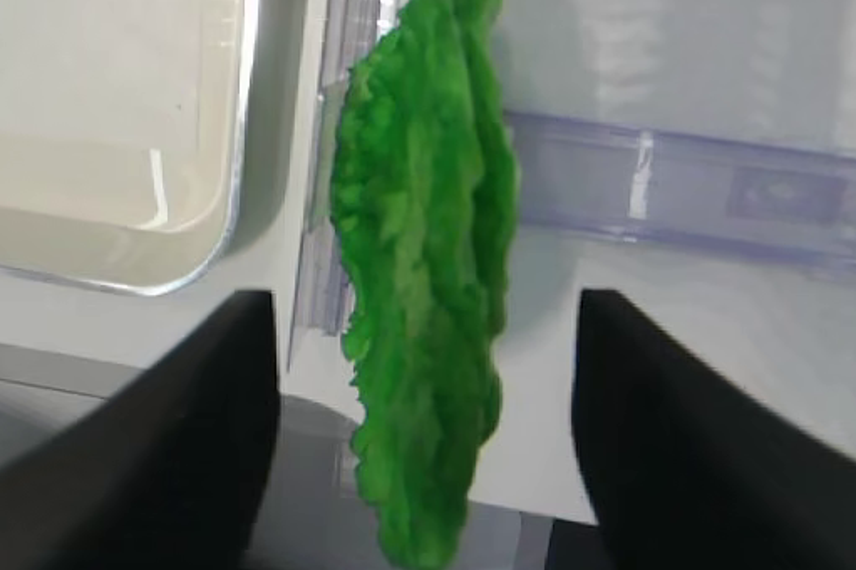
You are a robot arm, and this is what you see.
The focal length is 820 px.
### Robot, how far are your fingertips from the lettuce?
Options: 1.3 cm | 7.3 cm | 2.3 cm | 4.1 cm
4.1 cm

